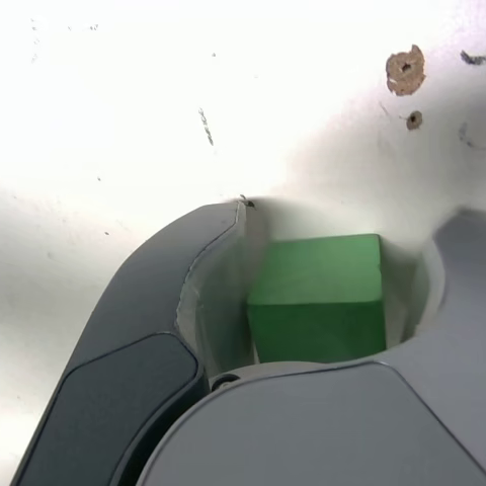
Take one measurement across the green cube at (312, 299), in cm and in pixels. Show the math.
True size: about 3.9 cm
Endpoints: (248, 303), (383, 296)
Apparent size = sqrt((383 - 248)^2 + (303 - 296)^2) = 135 px
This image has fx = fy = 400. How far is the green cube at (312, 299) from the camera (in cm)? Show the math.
Distance = focal length * true size / apparent size = 400 * 3.9 / 135 = 11.6 cm
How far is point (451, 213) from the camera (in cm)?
12.8
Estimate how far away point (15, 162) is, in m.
0.165
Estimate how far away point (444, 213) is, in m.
0.128
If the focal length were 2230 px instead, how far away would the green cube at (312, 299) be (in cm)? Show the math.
Distance = focal length * true size / apparent size = 2230 * 3.9 / 135 = 64.4 cm
